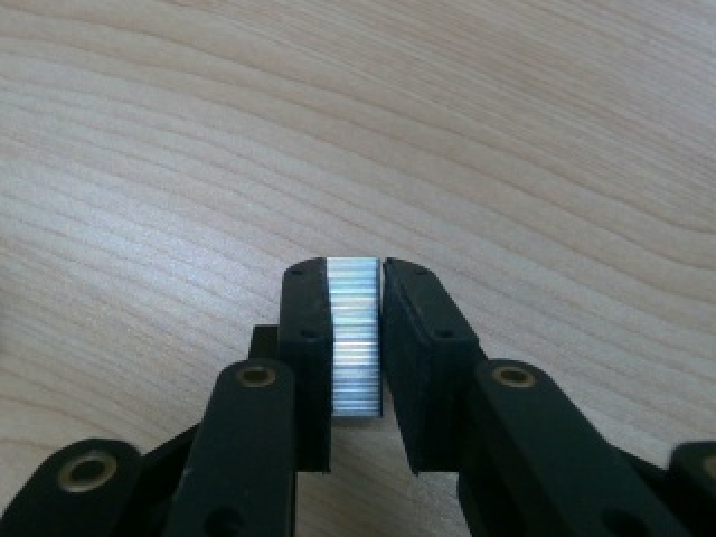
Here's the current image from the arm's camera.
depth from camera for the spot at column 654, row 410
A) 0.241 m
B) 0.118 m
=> B
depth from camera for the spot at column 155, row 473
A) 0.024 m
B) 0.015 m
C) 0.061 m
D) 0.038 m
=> C
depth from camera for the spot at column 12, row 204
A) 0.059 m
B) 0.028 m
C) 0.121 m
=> C
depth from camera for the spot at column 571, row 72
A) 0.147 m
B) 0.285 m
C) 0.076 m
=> A
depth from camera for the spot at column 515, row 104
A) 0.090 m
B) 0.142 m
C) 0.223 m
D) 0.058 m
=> B
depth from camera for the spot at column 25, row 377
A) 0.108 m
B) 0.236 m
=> A
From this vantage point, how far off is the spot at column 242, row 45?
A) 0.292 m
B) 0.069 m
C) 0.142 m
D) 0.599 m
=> C
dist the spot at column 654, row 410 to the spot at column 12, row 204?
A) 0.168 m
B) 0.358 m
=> A
